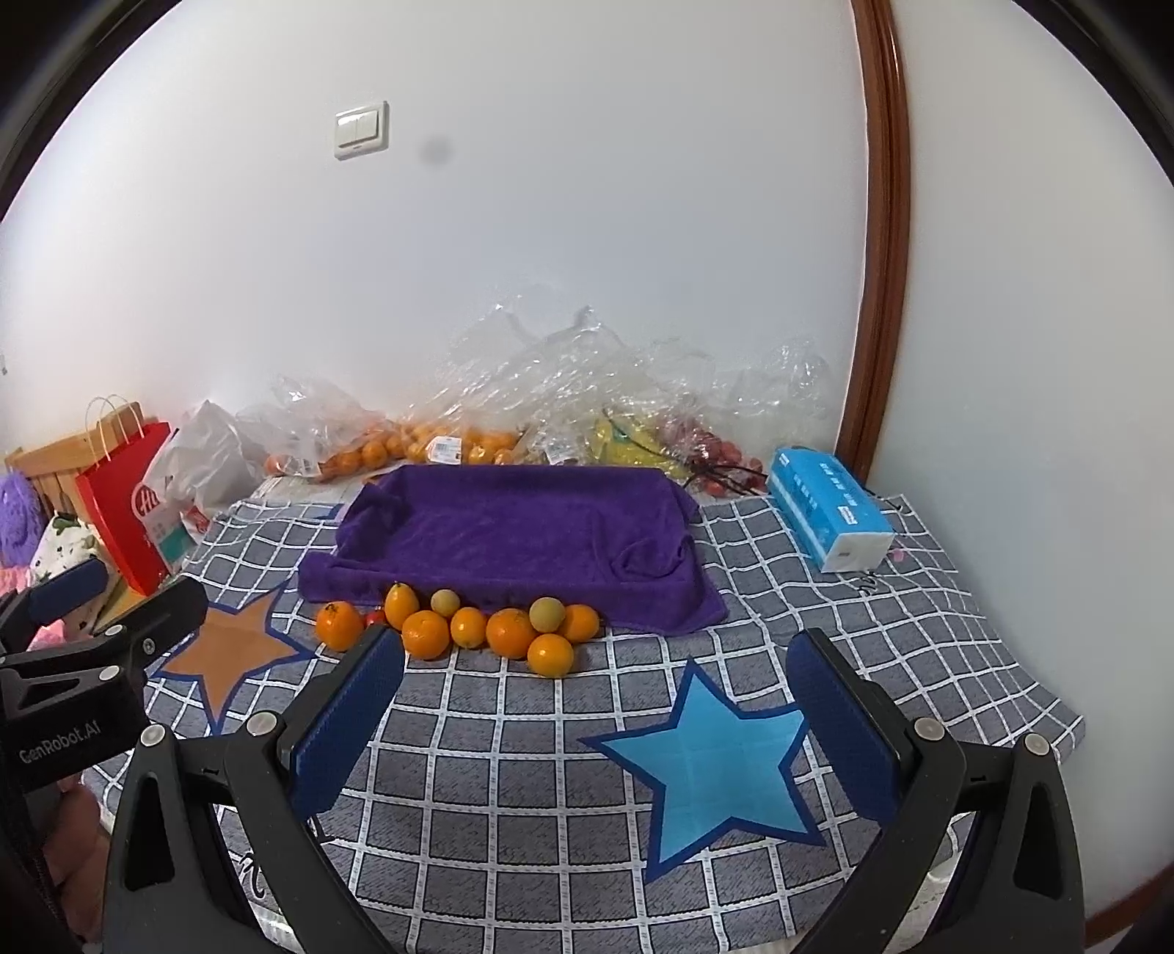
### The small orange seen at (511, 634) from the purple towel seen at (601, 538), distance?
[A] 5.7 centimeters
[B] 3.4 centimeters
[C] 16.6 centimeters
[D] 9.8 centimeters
[C]

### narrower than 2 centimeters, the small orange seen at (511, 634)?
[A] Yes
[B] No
[B]

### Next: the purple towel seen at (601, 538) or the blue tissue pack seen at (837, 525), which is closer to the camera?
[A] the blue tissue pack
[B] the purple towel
[A]

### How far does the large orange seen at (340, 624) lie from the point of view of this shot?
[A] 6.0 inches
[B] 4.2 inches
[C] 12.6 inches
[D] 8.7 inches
[C]

